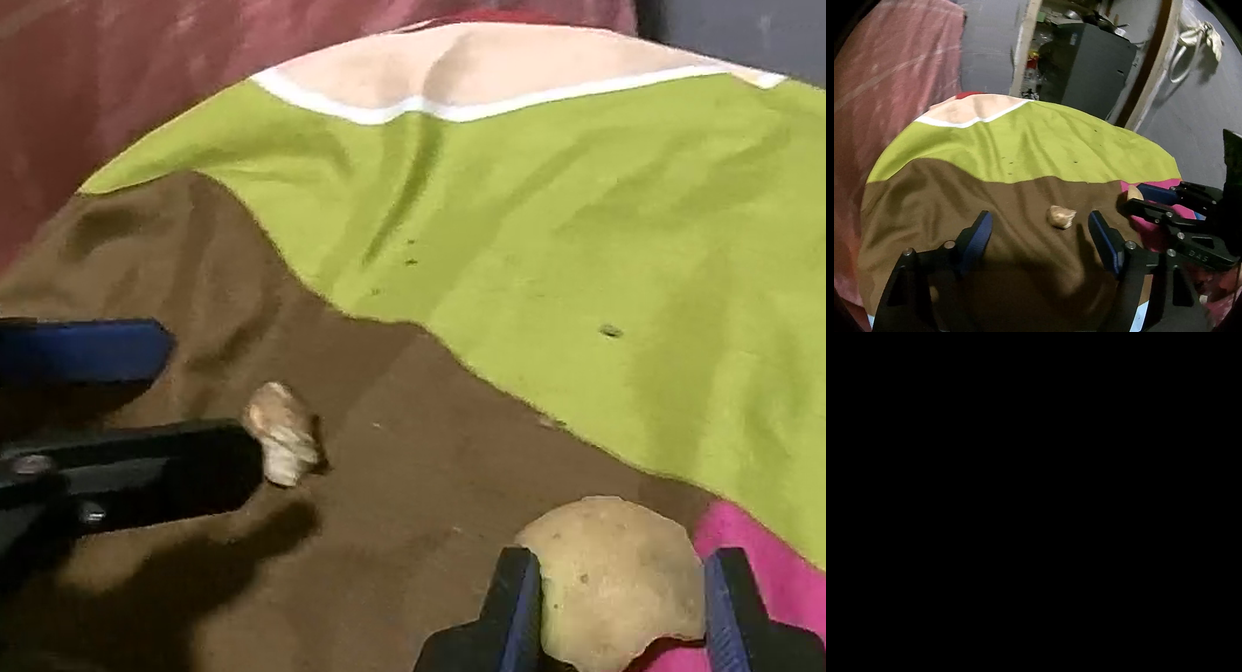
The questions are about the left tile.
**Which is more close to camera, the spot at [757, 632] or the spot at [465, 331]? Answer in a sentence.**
It's the spot at [757, 632].

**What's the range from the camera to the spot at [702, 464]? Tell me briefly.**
Roughly 13.9 centimetres.

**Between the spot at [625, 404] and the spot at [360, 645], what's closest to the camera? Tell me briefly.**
The spot at [360, 645], I think.

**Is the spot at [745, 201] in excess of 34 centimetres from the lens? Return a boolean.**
false

